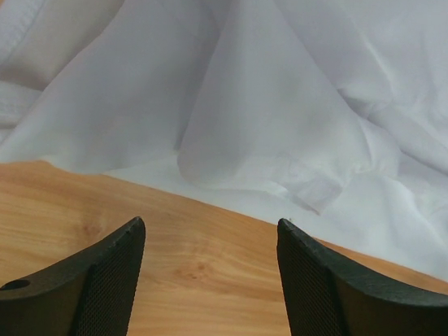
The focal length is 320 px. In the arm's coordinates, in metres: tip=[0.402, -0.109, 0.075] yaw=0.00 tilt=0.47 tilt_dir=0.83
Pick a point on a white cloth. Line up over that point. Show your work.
White cloth: pixel (308, 104)
Spot straight below the gripper: (185, 183)
Gap right in the picture ~ 0.070 m
Gap up in the picture ~ 0.042 m
Picture right, in the arm's axes = (cos(yaw), sin(yaw)) = (cos(0.00), sin(0.00)) = (1.000, 0.000)
Picture up, in the arm's axes = (-sin(yaw), cos(yaw)) = (0.000, 1.000)
Move = gap right * picture right + gap up * picture up = 0.070 * (1.000, 0.000) + 0.042 * (0.000, 1.000) = (0.070, 0.042) m
Target = tip + move = (0.402, -0.109) + (0.070, 0.042) = (0.472, -0.067) m
Distance to move = sqrt(0.070**2 + 0.042**2) = 0.082 m
Lined up before the move (within 0.02 m)? 0.082 >= 0.02, so no
